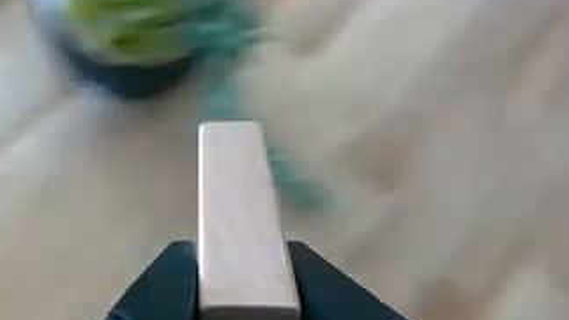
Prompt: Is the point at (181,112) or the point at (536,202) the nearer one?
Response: the point at (181,112)

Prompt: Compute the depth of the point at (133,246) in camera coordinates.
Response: 29.0 centimetres

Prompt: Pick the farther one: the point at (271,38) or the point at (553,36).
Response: the point at (553,36)

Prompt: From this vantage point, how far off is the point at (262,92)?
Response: 36.0 centimetres

